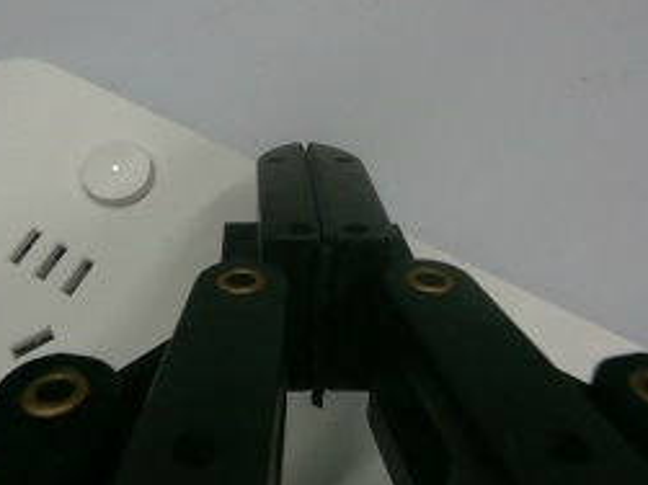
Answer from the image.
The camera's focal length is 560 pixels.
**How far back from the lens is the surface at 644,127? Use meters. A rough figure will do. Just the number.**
0.17

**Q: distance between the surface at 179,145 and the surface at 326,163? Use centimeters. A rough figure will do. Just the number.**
3

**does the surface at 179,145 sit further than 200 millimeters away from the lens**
no

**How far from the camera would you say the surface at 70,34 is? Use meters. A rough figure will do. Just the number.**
0.17

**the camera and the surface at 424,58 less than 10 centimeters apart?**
no

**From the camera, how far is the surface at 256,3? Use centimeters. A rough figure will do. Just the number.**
18

